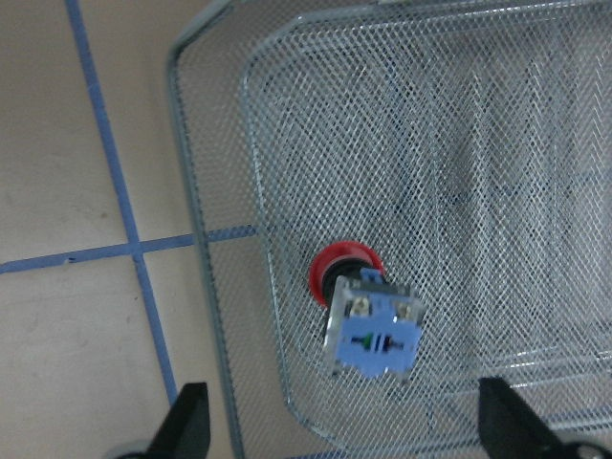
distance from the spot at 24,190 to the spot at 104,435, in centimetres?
I get 23.7 cm.

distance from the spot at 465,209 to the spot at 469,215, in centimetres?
I get 0.6 cm.

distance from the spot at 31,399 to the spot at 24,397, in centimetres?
I get 0.6 cm.

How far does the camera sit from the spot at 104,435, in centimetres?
Estimated at 41.8 cm.

